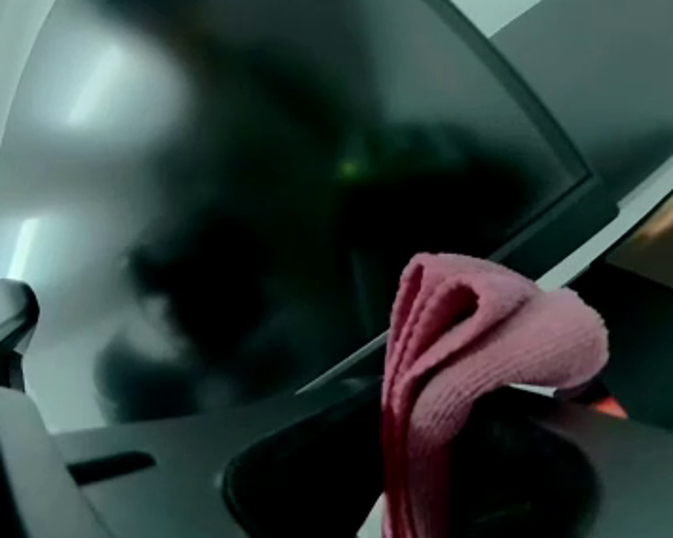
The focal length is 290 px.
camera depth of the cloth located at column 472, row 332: 7 centimeters
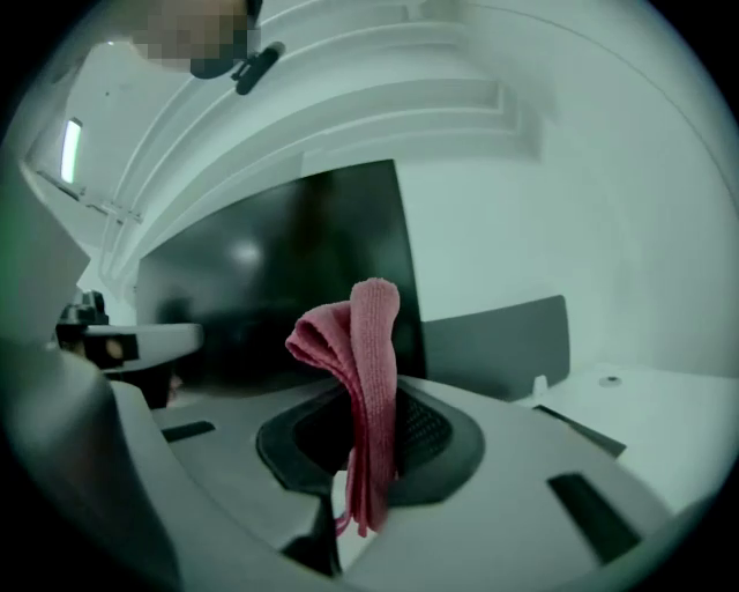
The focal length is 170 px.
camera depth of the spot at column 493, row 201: 48 centimeters
